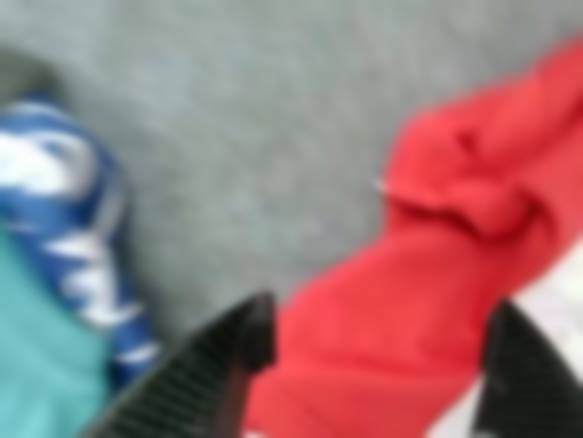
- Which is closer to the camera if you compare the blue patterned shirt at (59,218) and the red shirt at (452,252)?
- the blue patterned shirt
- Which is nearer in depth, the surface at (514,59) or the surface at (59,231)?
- the surface at (59,231)
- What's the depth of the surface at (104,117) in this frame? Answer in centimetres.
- 23.4 cm
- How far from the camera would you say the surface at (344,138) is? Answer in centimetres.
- 24.7 cm
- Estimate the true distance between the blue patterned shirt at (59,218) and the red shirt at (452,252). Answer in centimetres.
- 17.8 cm
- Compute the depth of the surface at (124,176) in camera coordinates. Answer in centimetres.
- 23.4 cm
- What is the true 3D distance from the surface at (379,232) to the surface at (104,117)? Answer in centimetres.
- 14.1 cm
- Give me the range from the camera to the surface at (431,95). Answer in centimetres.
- 25.3 cm
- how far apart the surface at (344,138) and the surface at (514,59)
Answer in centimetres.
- 10.1 cm
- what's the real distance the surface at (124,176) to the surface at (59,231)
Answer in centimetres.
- 4.6 cm
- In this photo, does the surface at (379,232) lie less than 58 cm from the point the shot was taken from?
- yes
